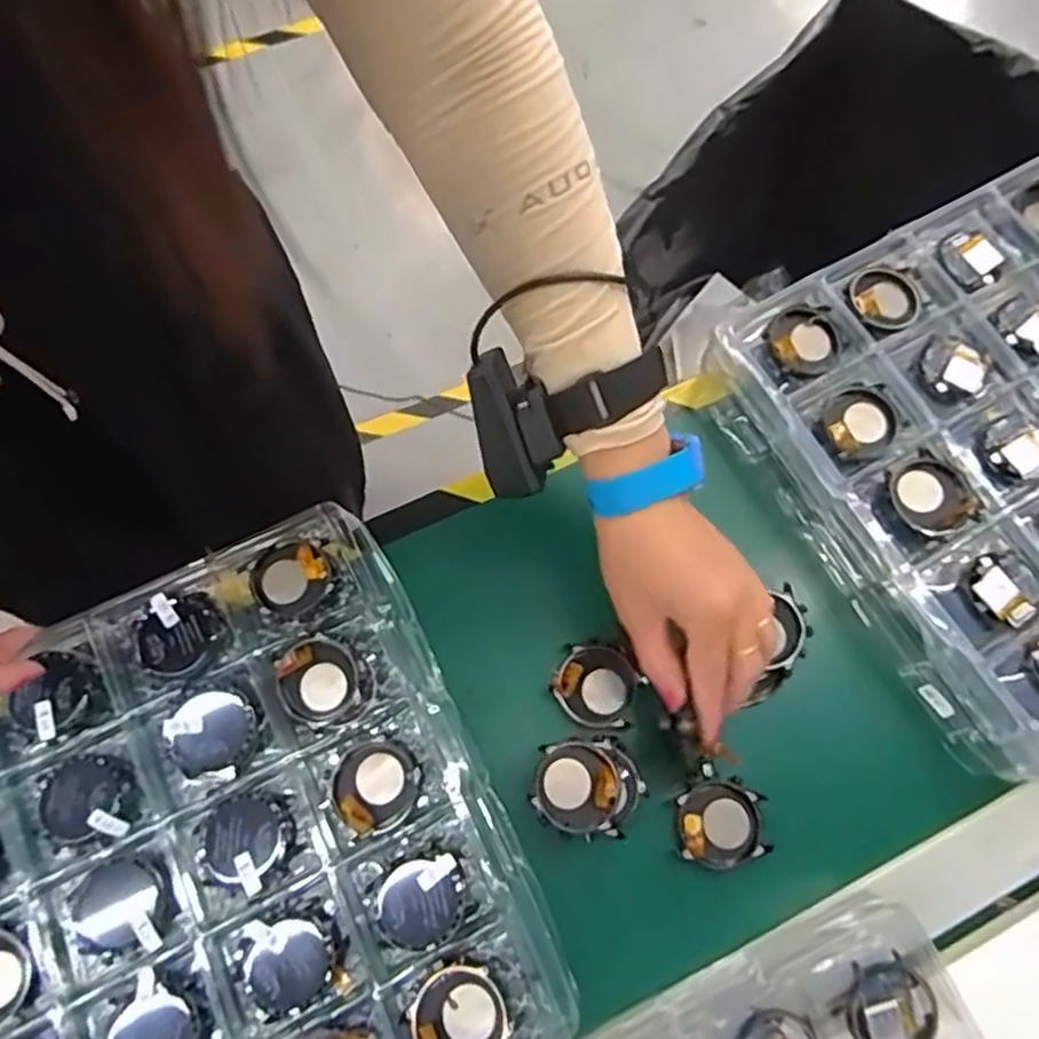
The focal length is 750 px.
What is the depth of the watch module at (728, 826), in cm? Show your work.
Opposite edges: (678, 845), (771, 845)
Real span ≈ 5.0 cm
Span in pixels = 771 - 678 = 93 px
Distance = focal length · real span / span in pixels = 750 · 5.0 / 93 = 40.3 cm
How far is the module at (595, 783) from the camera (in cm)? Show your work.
Opposite edges: (531, 788), (646, 788)
Real span ≈ 6.1 cm
Span in pixels = 646 - 531 = 115 px
Distance = focal length · real span / span in pixels = 750 · 6.1 / 115 = 39.8 cm
